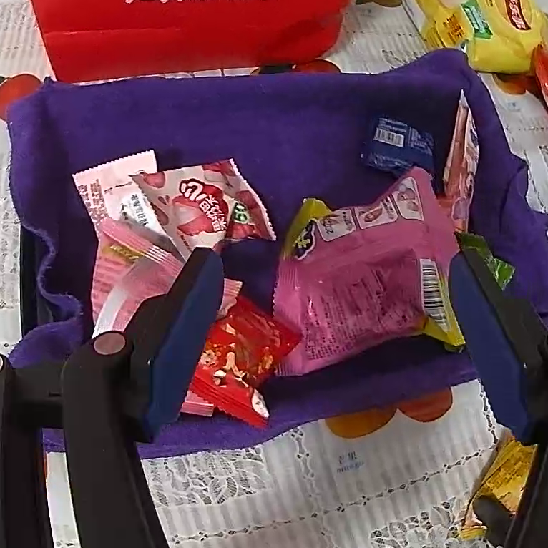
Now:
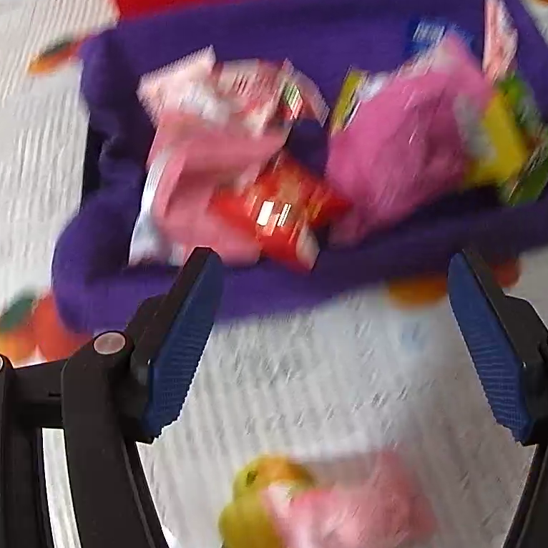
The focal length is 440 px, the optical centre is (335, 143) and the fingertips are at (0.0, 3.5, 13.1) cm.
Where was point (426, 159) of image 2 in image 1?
[382, 311]
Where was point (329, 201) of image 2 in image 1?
[279, 346]
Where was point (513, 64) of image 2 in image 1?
[474, 180]
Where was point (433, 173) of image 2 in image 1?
[388, 325]
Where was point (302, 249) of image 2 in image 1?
[254, 407]
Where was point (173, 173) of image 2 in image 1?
[117, 312]
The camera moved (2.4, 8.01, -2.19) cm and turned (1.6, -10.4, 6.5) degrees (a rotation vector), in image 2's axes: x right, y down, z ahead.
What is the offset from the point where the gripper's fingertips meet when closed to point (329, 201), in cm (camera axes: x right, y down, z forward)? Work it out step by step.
Same point in image 1: (279, 346)
Lens distortion: too large to triangulate
Depth ~ 22.7 cm
Right of the camera = (x - centre x) * depth / focal length = (329 - 335) * 22.7 / 440 = -0.3 cm
Down from the camera = (y - centre y) * depth / focal length = (201 - 143) * 22.7 / 440 = 3.0 cm
Offset = (right, down, depth) - fingertips = (-0.3, 3.0, 22.7) - (0.0, 3.5, 13.1) = (-0.3, -0.5, 9.6) cm
Between the fingers? no
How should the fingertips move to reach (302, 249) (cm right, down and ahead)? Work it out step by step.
Same point in image 1: (254, 407)
Lens distortion: too large to triangulate
Depth ~ 19.7 cm
Right of the camera = (x - centre x) * depth / focal length = (302 - 335) * 19.7 / 440 = -1.5 cm
Down from the camera = (y - centre y) * depth / focal length = (249 - 143) * 19.7 / 440 = 4.7 cm
Offset = (right, down, depth) - fingertips = (-1.5, 4.7, 19.7) - (0.0, 3.5, 13.1) = (-1.5, 1.2, 6.6) cm
Between the fingers? no
